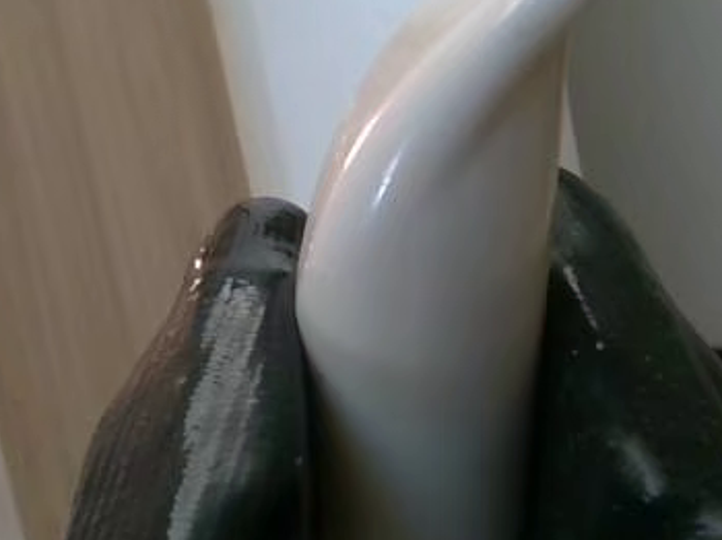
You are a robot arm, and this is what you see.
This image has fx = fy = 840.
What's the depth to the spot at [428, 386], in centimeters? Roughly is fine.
7
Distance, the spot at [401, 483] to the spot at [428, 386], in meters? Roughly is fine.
0.01
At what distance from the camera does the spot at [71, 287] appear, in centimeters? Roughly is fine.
97
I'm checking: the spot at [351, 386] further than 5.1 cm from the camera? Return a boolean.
true
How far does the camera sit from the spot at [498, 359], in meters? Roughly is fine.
0.07
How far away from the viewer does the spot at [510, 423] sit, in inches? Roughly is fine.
3
